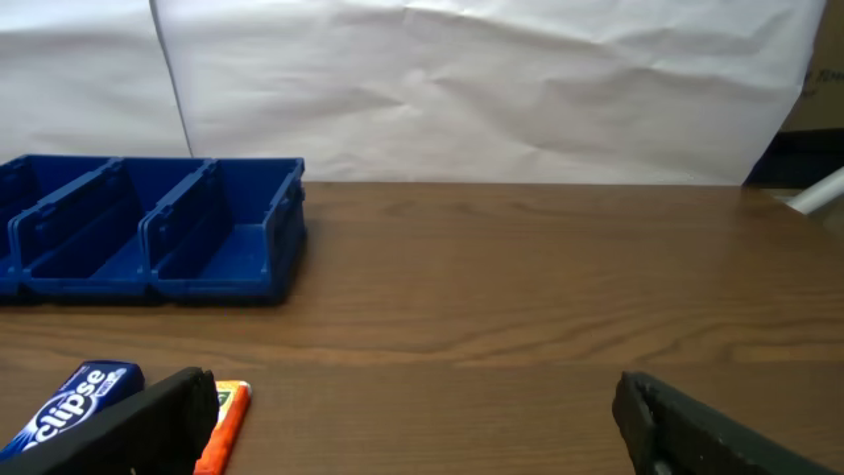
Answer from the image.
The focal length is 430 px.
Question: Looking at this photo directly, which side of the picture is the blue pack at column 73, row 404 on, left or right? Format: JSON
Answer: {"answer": "left"}

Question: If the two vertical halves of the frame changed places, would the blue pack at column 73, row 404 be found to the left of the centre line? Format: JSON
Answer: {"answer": "no"}

